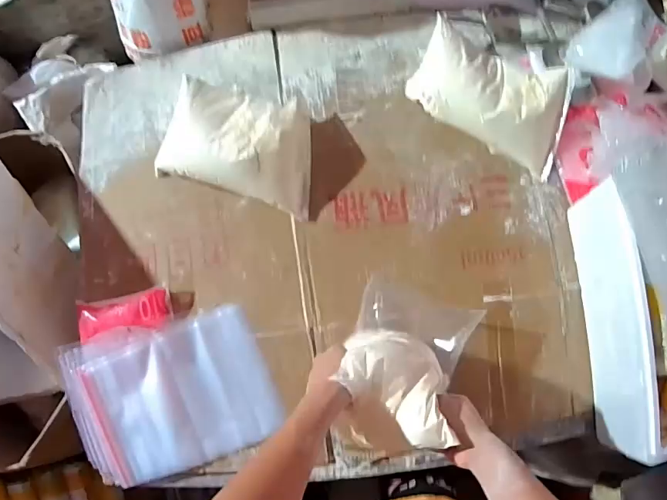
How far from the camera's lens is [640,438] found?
1.904 feet

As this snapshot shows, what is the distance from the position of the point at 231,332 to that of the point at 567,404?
2.011 feet

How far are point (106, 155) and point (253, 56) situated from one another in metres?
0.368

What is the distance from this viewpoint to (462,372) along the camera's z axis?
771 millimetres

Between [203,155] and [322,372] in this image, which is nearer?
[322,372]

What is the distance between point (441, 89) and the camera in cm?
82.3

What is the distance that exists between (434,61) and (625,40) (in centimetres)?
38.2

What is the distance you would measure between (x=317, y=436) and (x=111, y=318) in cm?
50.2

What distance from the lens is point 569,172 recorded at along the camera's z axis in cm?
81.5

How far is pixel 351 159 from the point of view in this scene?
2.847 feet

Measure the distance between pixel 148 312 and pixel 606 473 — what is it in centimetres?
92.9

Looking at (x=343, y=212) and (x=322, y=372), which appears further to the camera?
(x=343, y=212)

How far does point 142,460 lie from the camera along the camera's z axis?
0.750 meters

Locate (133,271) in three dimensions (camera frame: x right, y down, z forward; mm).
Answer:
(-382, 39, 849)

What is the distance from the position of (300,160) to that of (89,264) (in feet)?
1.513

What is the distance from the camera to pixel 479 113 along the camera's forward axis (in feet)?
2.632

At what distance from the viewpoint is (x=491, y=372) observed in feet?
2.520

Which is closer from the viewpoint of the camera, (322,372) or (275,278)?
(322,372)

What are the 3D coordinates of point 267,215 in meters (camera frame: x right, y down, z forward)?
(-0.119, -0.063, 0.847)

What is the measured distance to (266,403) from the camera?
0.764m

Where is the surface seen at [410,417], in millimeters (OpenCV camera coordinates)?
(89, 194, 522)
